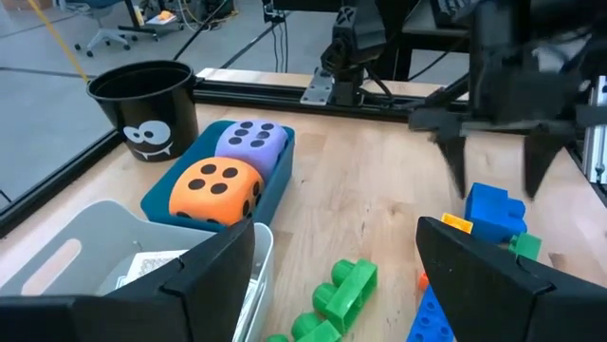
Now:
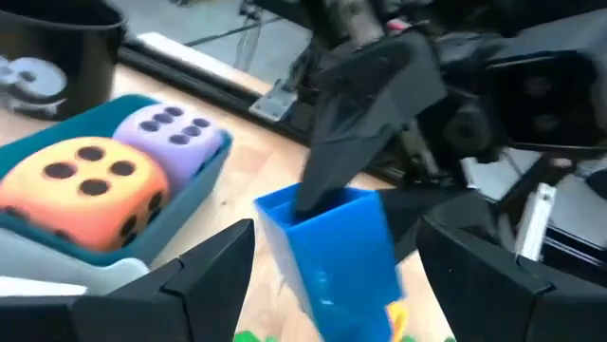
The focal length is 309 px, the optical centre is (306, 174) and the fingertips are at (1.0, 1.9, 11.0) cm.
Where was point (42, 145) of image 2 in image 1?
[180, 172]
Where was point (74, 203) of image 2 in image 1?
[211, 201]
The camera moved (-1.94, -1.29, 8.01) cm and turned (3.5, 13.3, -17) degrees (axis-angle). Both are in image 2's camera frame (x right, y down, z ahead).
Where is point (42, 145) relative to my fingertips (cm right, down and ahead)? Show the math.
In image 1: (180, 172)
Lens distortion: too large to triangulate
Estimated depth ≈ 23.5 cm
Right of the camera ≈ -20.4 cm
Down from the camera ≈ -2.2 cm
Offset = (right, down, depth) - fingertips = (-20.4, -2.2, 23.5) - (1.0, 1.9, 11.0) = (-21.4, -4.1, 12.5) cm
Between the fingers? no
